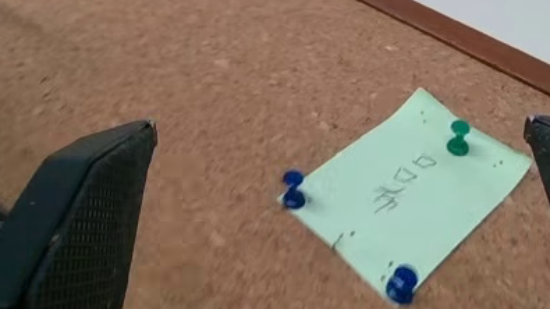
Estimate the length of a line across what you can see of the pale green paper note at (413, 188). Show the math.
Real span ≈ 4.9 cm
Endpoints: (362, 138), (463, 237)
Apparent span = √((463 - 362)² + (237 - 138)²) = 141 px
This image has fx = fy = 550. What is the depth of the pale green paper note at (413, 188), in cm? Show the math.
Depth = focal length × real span / apparent span = 550 × 4.9 / 141 = 19.1 cm
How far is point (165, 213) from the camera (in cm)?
17.4
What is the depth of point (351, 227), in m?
0.17
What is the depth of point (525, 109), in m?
0.22
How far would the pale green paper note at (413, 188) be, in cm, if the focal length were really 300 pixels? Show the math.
Depth = focal length × real span / apparent span = 300 × 4.9 / 141 = 10.4 cm
